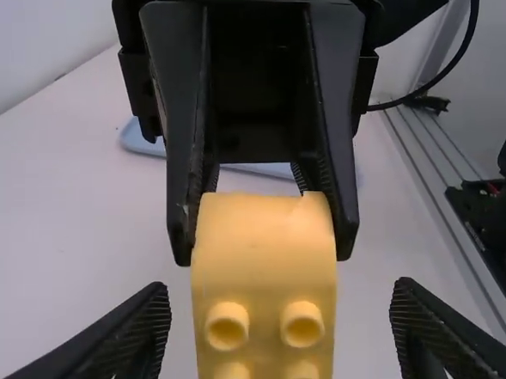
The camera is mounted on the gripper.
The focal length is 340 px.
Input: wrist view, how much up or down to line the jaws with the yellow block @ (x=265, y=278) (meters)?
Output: Up: 0.022 m.
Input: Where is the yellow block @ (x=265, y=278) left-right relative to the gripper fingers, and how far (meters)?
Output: Left: 0.003 m.
